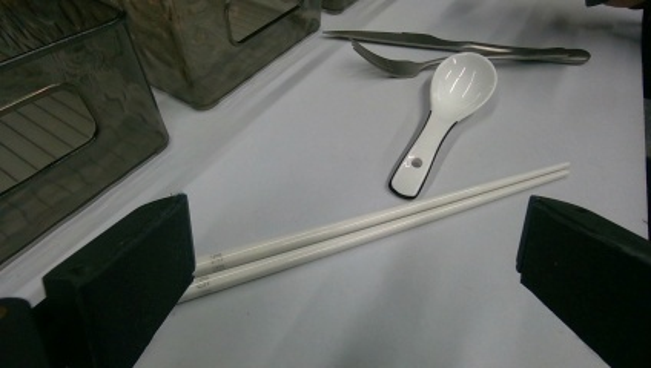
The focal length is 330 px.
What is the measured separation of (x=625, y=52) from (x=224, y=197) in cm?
36.6

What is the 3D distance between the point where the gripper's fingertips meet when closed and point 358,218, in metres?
0.063

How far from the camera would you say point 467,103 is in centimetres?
22.5

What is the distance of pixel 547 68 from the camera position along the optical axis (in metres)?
0.277

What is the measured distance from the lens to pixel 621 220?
0.603 feet

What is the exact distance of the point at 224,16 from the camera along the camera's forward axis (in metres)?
0.198

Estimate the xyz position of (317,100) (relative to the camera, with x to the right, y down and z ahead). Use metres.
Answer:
(-0.006, -0.060, 0.238)

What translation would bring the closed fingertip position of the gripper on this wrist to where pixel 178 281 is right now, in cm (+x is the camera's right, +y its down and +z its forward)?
(-4.6, 1.6, -3.2)

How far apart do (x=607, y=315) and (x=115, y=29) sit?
0.630 ft

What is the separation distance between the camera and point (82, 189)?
0.165 meters

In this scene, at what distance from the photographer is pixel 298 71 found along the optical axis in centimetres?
25.9

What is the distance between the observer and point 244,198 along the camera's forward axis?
183 mm

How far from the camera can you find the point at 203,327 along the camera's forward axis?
14.0 cm

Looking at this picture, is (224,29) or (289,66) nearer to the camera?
(224,29)

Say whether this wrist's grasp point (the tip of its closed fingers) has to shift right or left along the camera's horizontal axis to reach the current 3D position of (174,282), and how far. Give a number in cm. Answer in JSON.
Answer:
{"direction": "left", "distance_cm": 4.6}

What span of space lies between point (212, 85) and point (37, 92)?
0.323 ft

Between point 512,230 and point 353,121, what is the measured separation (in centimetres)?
11.5

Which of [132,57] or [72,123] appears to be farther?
[72,123]

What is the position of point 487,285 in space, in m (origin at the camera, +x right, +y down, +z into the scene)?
(0.076, 0.048, 0.157)

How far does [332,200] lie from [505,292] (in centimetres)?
9.6

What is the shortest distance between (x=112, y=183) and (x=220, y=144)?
0.062 meters

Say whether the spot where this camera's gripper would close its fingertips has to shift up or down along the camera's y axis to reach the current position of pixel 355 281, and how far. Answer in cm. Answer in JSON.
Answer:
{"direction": "down", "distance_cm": 3.8}

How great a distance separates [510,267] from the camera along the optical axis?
16.3 centimetres

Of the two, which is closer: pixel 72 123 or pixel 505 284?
pixel 505 284

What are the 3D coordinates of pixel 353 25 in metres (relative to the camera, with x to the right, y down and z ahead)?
(0.026, -0.149, 0.310)

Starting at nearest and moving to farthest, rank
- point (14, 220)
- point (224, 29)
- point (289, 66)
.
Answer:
point (14, 220) → point (224, 29) → point (289, 66)

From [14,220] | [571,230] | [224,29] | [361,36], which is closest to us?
[571,230]
